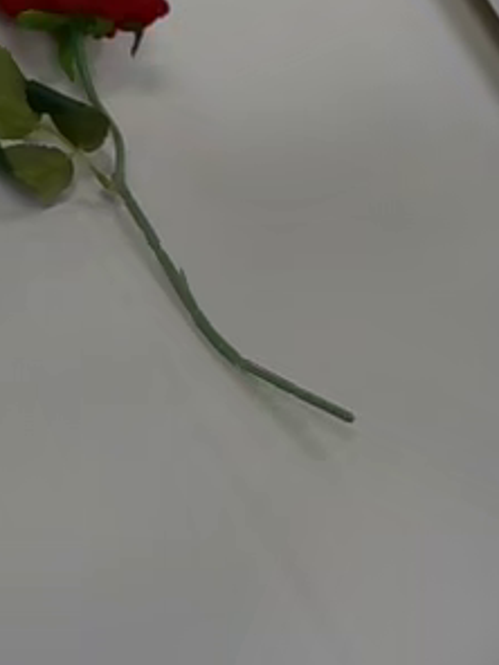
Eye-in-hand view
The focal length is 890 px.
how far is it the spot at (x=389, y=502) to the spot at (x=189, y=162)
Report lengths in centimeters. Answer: approx 20.4 cm
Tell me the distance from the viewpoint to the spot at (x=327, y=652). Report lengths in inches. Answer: The spot at (x=327, y=652) sits about 16.3 in away.
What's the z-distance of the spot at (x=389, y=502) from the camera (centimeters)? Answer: It's roughly 46.3 cm from the lens.
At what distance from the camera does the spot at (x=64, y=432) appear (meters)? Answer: Roughly 0.380 m.
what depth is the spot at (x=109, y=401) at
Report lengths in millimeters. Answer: Maybe 397 mm.
